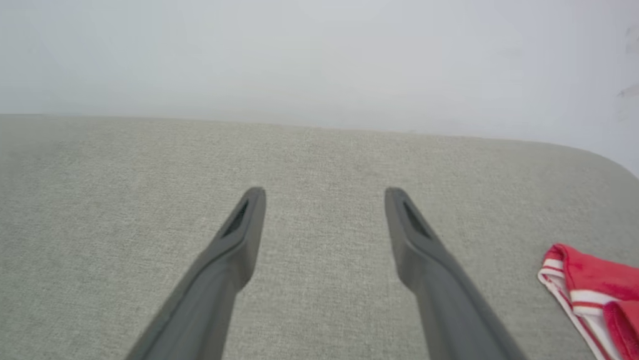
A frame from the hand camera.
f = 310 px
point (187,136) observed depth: 39.8 centimeters
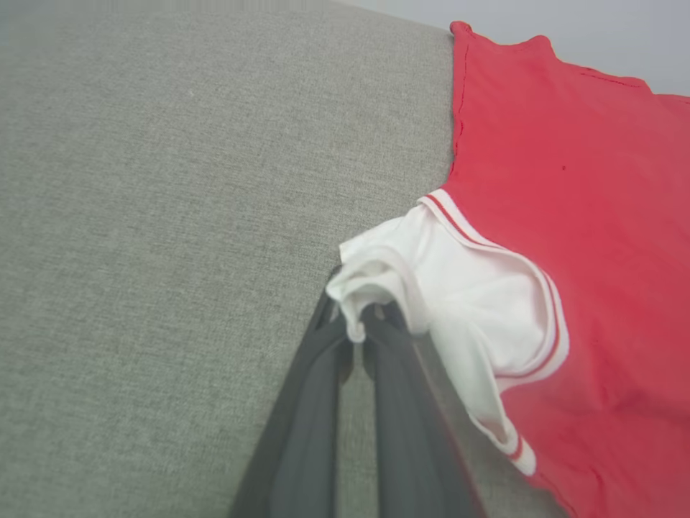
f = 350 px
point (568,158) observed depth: 24.5 centimeters
